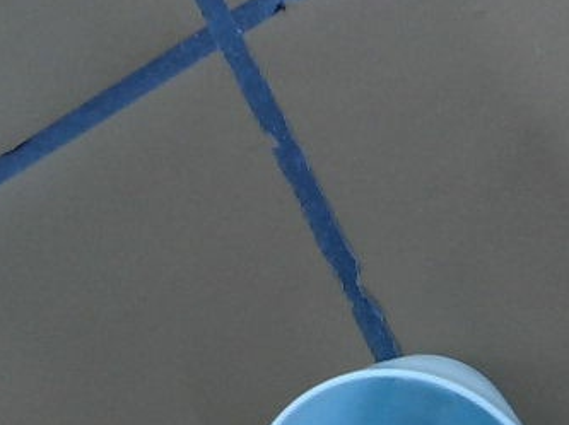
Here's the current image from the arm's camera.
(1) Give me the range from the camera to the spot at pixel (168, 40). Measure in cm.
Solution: It's about 29cm away.
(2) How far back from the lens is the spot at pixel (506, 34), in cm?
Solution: The spot at pixel (506, 34) sits about 26cm away.
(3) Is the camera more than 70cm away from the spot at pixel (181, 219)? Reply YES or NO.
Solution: NO.
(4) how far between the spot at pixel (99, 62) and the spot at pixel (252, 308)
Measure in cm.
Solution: It's about 11cm.
